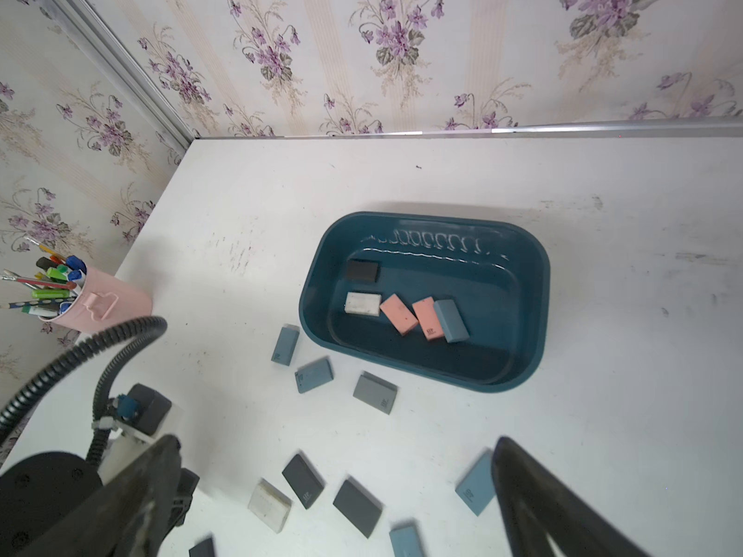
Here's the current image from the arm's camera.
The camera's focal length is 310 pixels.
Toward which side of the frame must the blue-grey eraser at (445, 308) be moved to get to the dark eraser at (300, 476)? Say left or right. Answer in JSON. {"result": "left"}
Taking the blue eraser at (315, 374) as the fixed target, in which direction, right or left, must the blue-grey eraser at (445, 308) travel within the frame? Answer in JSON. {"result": "left"}
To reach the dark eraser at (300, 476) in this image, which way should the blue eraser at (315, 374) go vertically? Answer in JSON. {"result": "down"}
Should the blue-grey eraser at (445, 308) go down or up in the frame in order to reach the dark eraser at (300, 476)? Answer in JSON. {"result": "down"}
